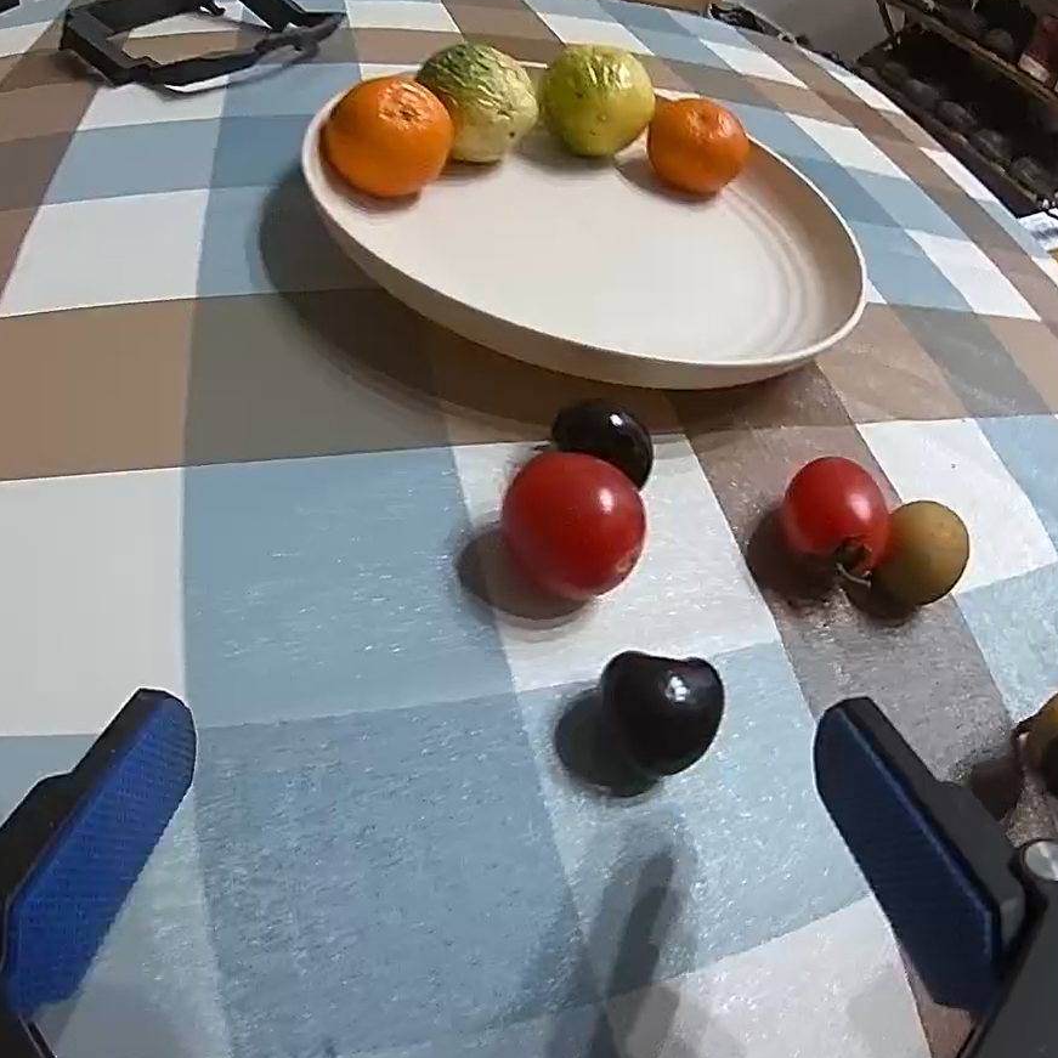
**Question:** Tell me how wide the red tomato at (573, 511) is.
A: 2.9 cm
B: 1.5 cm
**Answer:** A: 2.9 cm

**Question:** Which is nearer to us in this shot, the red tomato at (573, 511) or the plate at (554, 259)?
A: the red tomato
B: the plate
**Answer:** A: the red tomato

